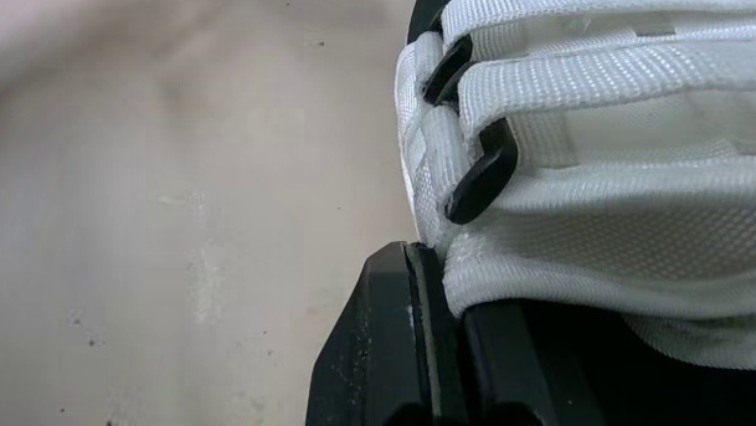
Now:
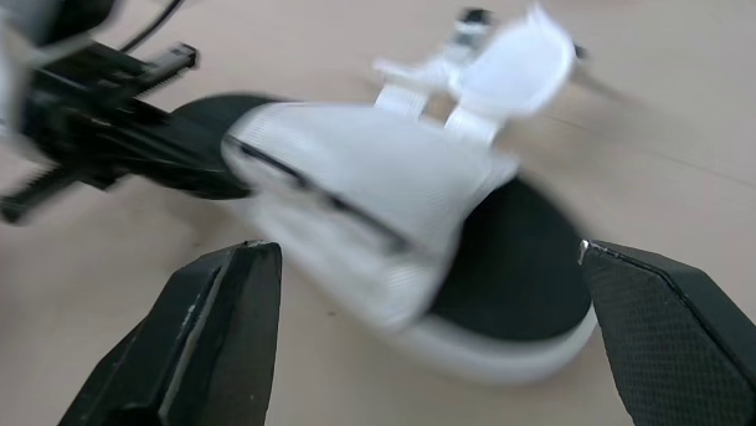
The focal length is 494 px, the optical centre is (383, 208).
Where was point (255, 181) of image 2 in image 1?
moved
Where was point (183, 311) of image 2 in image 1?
on the gripper
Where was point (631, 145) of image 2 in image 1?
out of view
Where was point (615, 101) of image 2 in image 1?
out of view
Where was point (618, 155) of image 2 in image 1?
out of view
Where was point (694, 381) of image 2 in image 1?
on the gripper
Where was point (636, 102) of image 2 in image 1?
out of view
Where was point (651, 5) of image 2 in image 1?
out of view
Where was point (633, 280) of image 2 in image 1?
on the gripper
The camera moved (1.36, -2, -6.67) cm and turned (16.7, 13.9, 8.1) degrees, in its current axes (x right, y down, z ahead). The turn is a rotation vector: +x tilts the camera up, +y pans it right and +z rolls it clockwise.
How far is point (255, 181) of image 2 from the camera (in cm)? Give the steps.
Same point in image 1: it moved, so can't triangulate
Depth ≈ 20.1 cm
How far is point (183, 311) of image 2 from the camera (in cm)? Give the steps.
Same point in image 1: it moves with the camera, so can't triangulate
Depth ≈ 6.6 cm
